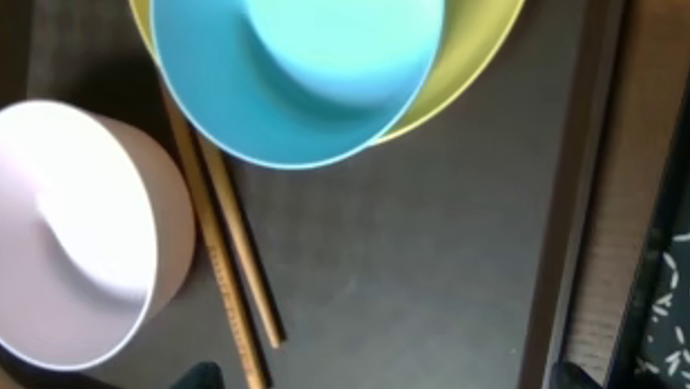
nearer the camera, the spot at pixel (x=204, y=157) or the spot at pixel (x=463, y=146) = spot at pixel (x=463, y=146)
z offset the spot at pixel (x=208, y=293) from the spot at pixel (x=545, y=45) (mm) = 77
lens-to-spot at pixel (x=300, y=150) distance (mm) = 283
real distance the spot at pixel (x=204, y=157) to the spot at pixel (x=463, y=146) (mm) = 124
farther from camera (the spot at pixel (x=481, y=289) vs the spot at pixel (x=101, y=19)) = spot at pixel (x=101, y=19)
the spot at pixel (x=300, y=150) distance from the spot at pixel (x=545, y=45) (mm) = 103
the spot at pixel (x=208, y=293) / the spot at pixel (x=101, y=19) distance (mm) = 144
